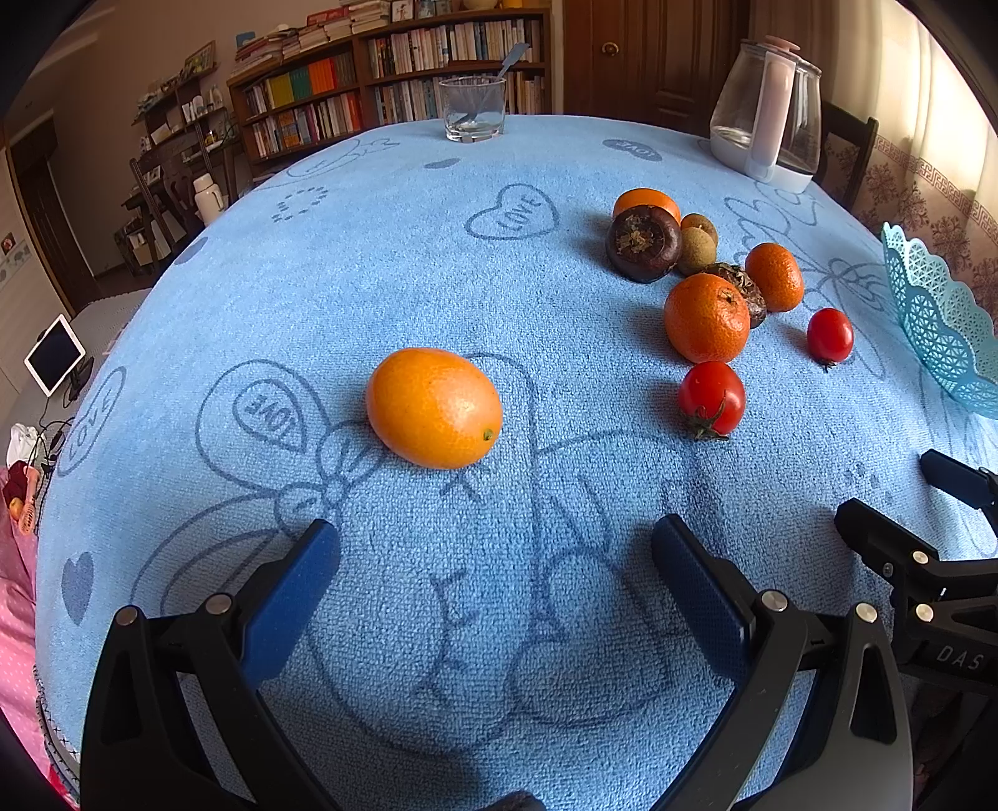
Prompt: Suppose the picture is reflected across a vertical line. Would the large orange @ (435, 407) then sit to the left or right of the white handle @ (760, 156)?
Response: right

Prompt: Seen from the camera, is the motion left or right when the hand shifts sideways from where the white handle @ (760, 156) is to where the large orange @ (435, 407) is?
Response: left

